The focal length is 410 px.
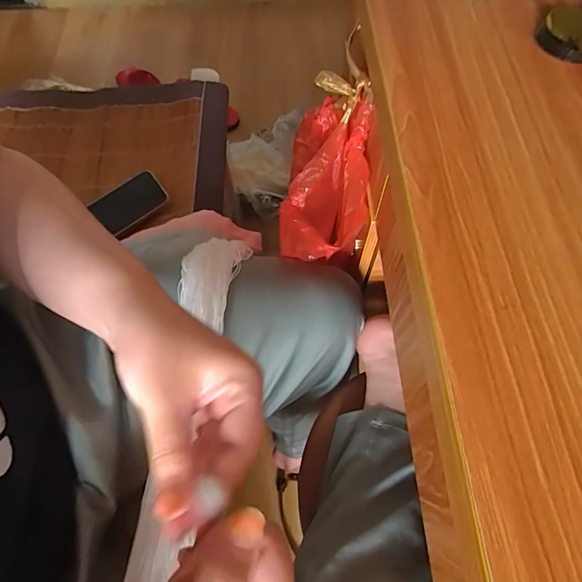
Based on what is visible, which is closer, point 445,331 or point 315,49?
point 445,331

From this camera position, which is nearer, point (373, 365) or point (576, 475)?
point (576, 475)

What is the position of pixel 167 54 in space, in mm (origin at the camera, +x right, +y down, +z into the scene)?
(-496, -955, 1662)

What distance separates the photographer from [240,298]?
0.431 metres

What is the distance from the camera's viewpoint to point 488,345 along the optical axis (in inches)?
6.65

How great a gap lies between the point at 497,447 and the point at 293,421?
44.5 centimetres

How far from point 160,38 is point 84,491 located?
1785mm

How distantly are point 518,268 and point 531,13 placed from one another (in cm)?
19.3

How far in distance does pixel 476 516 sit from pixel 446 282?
0.298 feet

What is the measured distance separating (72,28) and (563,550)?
2028mm

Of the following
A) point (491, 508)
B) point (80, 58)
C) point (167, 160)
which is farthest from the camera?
point (80, 58)

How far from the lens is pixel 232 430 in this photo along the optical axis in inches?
8.38

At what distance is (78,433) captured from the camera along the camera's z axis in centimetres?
32.2

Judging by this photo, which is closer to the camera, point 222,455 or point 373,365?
point 222,455

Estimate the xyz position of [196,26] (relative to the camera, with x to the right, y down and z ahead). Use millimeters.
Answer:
(-364, -1018, 1590)

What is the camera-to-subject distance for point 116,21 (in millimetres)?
1599

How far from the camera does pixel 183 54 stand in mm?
1660

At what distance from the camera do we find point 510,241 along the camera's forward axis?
0.628 ft

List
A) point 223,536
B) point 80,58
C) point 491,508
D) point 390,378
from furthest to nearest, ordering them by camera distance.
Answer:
1. point 80,58
2. point 390,378
3. point 223,536
4. point 491,508

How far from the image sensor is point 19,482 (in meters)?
0.314

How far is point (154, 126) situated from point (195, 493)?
63.1cm

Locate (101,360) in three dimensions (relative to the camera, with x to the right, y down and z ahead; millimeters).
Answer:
(-161, 59, 352)

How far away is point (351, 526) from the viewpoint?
1.105ft
